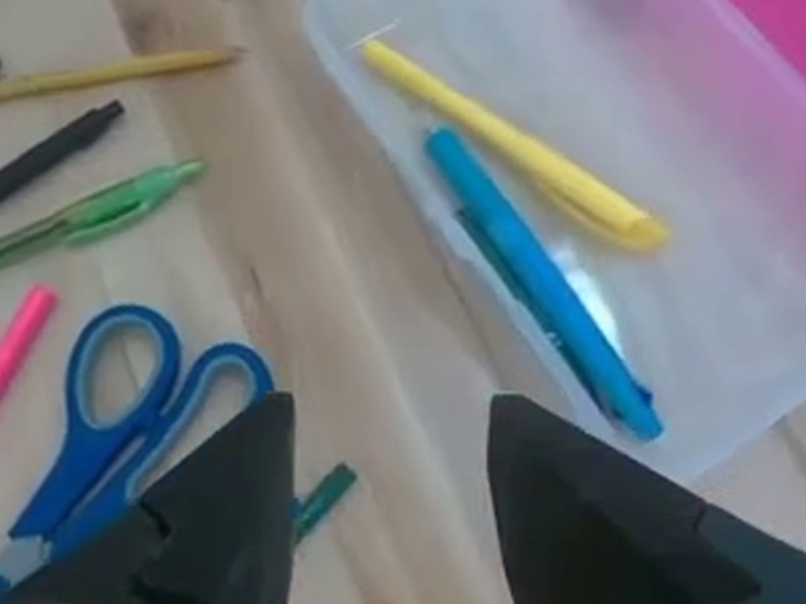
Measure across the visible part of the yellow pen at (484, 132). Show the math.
Physical span ≈ 13.7 cm
Endpoints: (361, 50), (658, 248)
Apparent span = √((658 - 361)² + (248 - 50)²) = 357 px
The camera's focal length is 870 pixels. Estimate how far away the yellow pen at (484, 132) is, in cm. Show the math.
Depth = focal length × physical span / apparent span = 870 × 13.7 / 357 = 33.4 cm
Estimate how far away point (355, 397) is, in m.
0.308
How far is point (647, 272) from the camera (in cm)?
31.4
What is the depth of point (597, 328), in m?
0.299
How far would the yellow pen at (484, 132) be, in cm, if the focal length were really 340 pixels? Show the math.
Depth = focal length × physical span / apparent span = 340 × 13.7 / 357 = 13.0 cm
